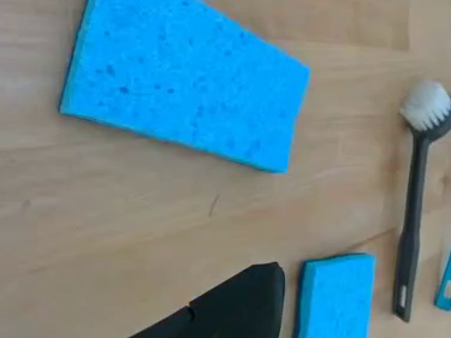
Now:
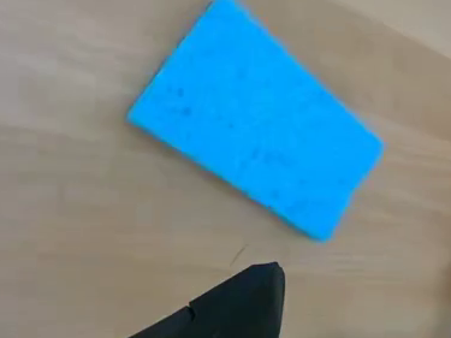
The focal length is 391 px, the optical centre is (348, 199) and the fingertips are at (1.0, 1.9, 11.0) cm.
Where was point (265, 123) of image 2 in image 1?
[200, 78]
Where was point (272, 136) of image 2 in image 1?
[210, 89]
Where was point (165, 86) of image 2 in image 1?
[91, 68]
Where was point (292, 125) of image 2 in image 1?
[225, 73]
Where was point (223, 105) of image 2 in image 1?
[155, 72]
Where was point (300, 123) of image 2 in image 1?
[231, 69]
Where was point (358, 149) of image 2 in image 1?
[290, 80]
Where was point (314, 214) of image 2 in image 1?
[269, 152]
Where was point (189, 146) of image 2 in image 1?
[137, 122]
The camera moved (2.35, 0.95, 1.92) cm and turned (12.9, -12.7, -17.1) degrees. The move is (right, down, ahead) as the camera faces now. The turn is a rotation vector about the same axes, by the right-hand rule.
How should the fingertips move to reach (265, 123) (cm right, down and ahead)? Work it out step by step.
Match in image 1: (200, 78)
Lens distortion: small
Corrected for the turn = (200, 78) rotated by (-12.9, 12.7, 17.1) degrees = (322, 150)
Disparity in x = 322 - 265 = 57 px
Pixels from centre = 322 - 348 = -26 px
Depth = (focal length * move right - pixels from centre * move ahead) / disparity = (391 * 2.35 - (-26) * 1.92) / 57 = (918.85 - (-49.92)) / 57 = 968.77 / 57 = 17.0 cm
Right of the camera = (x - centre x) * depth / focal length = (265 - 348) * 17.0 / 391 = -3.6 cm
Down from the camera = (y - centre y) * depth / focal length = (123 - 199) * 17.0 / 391 = -3.3 cm
Offset = (right, down, depth) - fingertips = (-3.6, -3.3, 17.0) - (1.0, 1.9, 11.0) = (-4.6, -5.2, 6.0) cm
Between the fingers? no
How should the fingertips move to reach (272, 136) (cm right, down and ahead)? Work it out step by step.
Match in image 1: (210, 89)
Lens distortion: small
Corrected for the turn = (210, 89) rotated by (-12.9, 12.7, 17.1) degrees = (327, 161)
Disparity in x = 327 - 272 = 55 px
Pixels from centre = 327 - 348 = -21 px
Depth = (focal length * move right - pixels from centre * move ahead) / disparity = (391 * 2.35 - (-21) * 1.92) / 55 = (918.85 - (-40.32)) / 55 = 959.17 / 55 = 17.4 cm
Right of the camera = (x - centre x) * depth / focal length = (272 - 348) * 17.4 / 391 = -3.4 cm
Down from the camera = (y - centre y) * depth / focal length = (136 - 199) * 17.4 / 391 = -2.8 cm
Offset = (right, down, depth) - fingertips = (-3.4, -2.8, 17.4) - (1.0, 1.9, 11.0) = (-4.4, -4.7, 6.4) cm
Between the fingers? no
